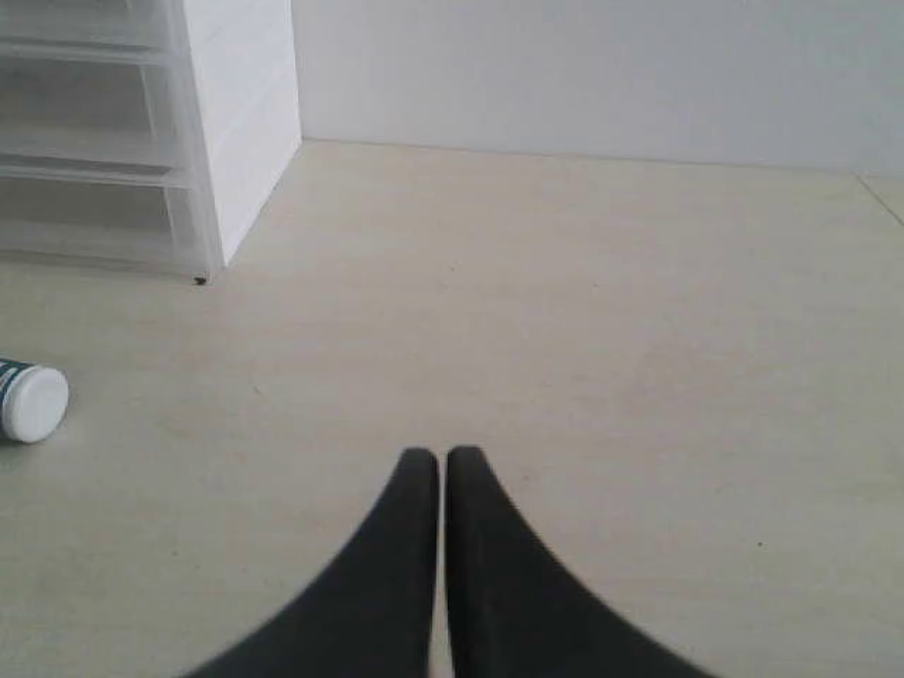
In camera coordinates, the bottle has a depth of 0.314 m.
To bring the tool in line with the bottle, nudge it left.
